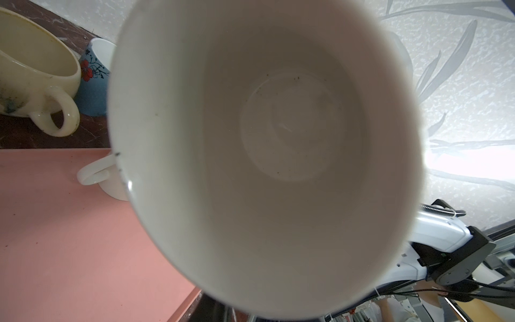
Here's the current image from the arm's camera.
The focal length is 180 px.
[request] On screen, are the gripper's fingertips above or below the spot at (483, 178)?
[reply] The gripper's fingertips appear below the spot at (483, 178) in the camera image.
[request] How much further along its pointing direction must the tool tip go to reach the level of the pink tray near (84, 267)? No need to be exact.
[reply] 0.08 metres more.
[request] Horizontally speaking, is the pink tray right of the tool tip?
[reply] no
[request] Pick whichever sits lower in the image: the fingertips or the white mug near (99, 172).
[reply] In the image, the fingertips appear lower than the white mug near (99, 172).
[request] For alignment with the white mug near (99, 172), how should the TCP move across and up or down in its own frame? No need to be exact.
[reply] Move the gripper 0.22 metres left and 0.04 metres down.
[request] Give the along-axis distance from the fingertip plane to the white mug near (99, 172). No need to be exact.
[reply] Close to 0.16 metres.
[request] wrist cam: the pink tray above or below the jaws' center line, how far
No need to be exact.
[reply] 0.11 metres down in the wrist view.
